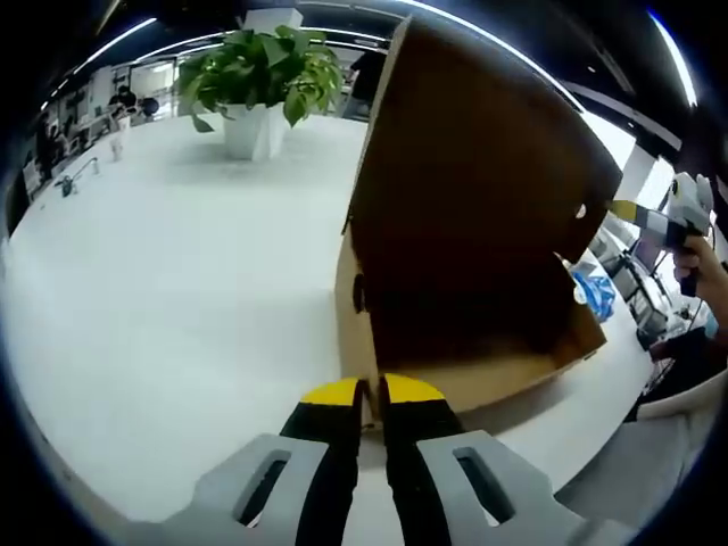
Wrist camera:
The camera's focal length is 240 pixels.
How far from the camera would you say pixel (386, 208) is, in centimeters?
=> 19 cm.
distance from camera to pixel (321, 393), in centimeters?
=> 9 cm.
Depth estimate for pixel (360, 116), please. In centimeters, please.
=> 240 cm.
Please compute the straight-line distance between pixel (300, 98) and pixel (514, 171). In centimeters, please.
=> 35 cm.
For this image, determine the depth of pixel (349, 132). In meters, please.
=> 0.71 m.
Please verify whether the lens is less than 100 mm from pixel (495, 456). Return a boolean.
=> True
